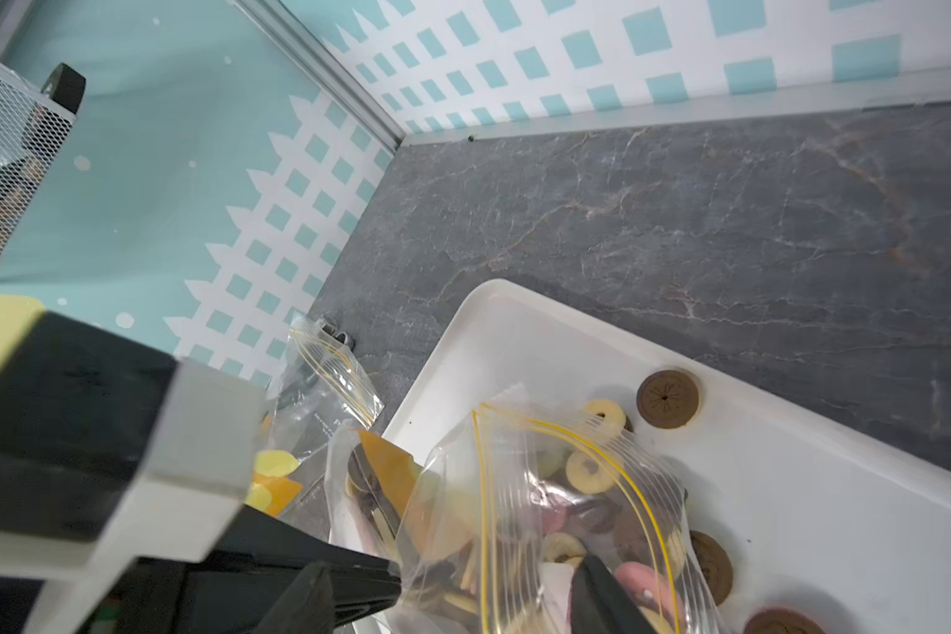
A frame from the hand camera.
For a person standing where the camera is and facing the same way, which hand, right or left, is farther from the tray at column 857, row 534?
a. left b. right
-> a
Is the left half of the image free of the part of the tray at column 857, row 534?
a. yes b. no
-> a
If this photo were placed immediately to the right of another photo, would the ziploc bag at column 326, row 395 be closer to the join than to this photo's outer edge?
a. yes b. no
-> a
